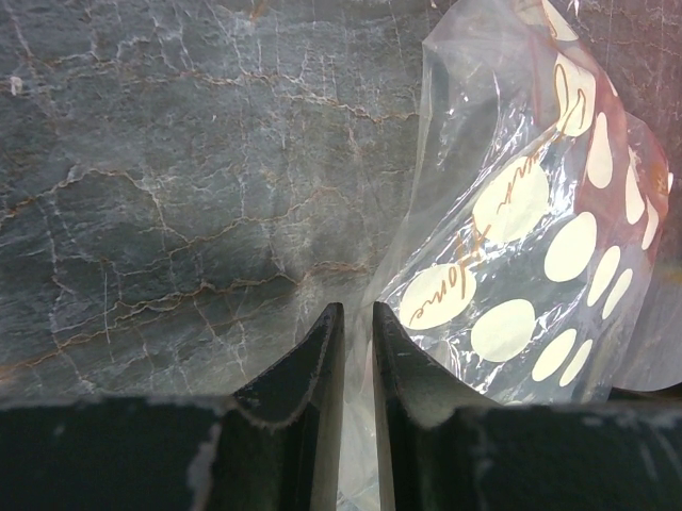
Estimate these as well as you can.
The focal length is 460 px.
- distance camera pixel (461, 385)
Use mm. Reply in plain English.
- The z-distance from the camera to pixel (461, 385) is 84 millimetres.
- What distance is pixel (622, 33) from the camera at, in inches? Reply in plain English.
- Pixel (622, 33) is at a depth of 10.4 inches.
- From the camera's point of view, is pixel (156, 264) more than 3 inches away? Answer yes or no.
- Yes
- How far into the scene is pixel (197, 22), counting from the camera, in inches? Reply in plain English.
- In camera coordinates, pixel (197, 22) has a depth of 4.6 inches.
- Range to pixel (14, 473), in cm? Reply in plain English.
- The camera is separated from pixel (14, 473) by 3.1 centimetres.
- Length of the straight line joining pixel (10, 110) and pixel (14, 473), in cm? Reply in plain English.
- The segment joining pixel (10, 110) and pixel (14, 473) has a length of 9.3 centimetres.
